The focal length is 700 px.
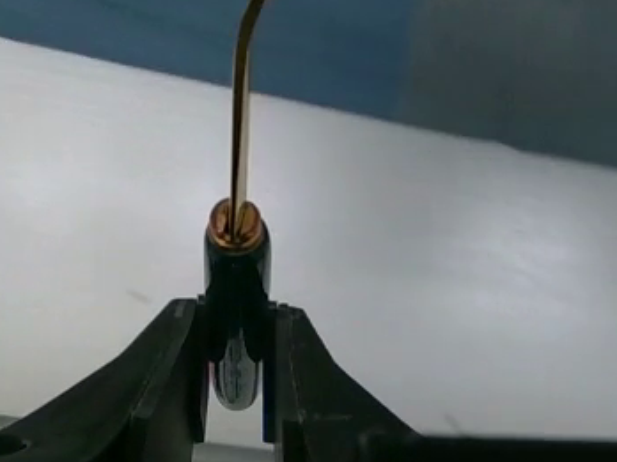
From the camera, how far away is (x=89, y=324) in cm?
32.8

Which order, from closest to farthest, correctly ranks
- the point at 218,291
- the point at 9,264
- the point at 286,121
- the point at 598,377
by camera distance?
the point at 218,291 → the point at 286,121 → the point at 9,264 → the point at 598,377

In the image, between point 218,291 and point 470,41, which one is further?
point 470,41

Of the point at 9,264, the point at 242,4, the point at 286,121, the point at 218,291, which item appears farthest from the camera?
the point at 9,264

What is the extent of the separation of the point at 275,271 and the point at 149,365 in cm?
21.2

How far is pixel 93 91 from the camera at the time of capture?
28.0 cm

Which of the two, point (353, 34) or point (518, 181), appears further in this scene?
point (518, 181)

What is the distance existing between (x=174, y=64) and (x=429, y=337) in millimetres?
170

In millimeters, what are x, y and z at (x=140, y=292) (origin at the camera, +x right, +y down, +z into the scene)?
(-78, 29, 321)

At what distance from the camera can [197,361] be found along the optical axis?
107 mm

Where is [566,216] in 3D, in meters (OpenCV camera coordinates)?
(0.110, -0.006, 0.305)

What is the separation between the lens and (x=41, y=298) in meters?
0.322

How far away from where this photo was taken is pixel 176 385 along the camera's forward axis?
97 millimetres

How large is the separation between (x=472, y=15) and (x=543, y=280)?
12.4 cm

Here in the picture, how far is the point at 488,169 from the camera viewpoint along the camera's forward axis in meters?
0.296

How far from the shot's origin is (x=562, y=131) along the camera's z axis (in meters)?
0.280

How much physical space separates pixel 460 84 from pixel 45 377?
24.2 cm

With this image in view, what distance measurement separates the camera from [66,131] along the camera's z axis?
0.287 metres

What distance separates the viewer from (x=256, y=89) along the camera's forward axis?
10.73 inches

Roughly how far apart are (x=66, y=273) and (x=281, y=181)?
11.0 cm

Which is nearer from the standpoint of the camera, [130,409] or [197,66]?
[130,409]

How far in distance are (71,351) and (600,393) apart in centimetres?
25.9

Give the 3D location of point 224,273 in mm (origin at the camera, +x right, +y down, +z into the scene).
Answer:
(-16, 8, 131)
